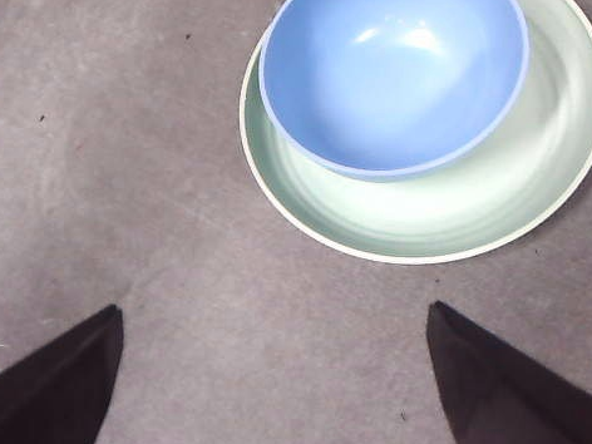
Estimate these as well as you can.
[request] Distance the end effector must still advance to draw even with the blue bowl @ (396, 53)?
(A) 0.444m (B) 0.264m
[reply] (B)
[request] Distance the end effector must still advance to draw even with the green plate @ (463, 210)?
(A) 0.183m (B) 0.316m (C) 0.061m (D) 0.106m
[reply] (A)
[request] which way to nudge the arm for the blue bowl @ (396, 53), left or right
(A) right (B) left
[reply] (A)
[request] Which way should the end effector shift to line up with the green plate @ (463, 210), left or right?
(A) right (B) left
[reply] (A)
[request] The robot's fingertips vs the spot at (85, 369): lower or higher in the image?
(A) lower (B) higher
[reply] (B)
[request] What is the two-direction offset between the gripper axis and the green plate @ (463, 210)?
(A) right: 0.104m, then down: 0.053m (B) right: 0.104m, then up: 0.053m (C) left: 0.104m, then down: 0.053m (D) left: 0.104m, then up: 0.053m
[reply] (A)
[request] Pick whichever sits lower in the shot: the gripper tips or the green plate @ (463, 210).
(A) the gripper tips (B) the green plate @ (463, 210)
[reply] (A)
